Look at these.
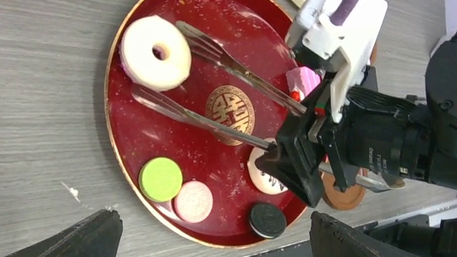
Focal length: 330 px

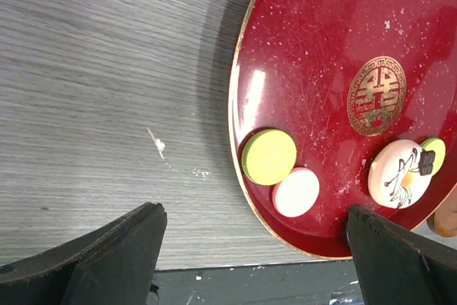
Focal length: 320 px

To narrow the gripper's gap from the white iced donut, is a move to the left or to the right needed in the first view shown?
left
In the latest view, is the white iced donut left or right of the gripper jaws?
right
